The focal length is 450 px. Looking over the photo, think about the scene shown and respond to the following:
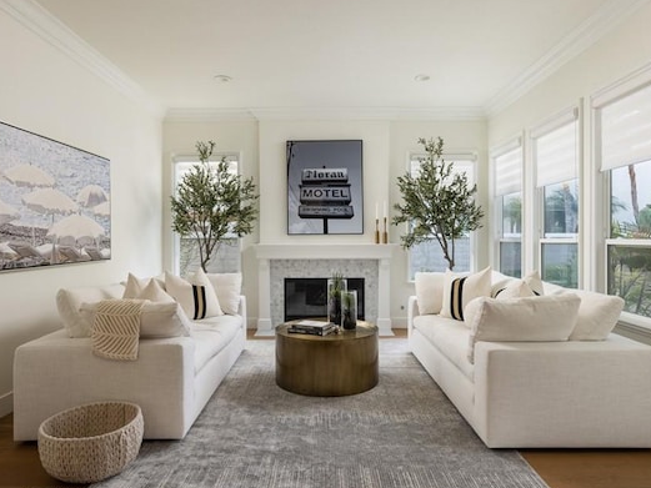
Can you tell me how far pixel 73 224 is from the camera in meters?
3.74

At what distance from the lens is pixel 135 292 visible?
3.42 metres

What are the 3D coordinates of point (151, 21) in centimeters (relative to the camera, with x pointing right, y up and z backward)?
(-131, 168, -337)

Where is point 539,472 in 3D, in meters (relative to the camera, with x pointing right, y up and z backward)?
(1.06, -1.13, -2.25)

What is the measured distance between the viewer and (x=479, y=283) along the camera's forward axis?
12.7ft

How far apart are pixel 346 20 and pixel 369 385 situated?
9.02 feet

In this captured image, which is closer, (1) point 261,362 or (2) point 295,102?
(1) point 261,362

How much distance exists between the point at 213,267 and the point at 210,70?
261 centimetres

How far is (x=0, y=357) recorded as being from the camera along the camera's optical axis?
297 cm

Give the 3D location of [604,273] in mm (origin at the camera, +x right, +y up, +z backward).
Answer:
(2130, -229, -3472)

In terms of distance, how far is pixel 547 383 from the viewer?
243 centimetres

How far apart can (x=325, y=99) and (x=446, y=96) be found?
55.9 inches

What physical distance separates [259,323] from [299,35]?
3.46 meters

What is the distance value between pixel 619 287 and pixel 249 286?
4103mm

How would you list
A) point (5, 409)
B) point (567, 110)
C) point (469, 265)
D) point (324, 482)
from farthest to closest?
point (469, 265)
point (567, 110)
point (5, 409)
point (324, 482)

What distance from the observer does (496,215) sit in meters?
5.75

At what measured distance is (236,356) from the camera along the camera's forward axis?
4.20m

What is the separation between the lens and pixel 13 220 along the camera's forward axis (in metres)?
3.04

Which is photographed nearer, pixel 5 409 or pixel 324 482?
pixel 324 482

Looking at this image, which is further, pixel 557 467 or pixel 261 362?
pixel 261 362

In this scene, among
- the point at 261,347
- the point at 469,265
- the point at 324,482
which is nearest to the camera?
the point at 324,482

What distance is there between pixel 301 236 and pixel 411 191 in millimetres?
1507

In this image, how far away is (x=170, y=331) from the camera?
2655 mm
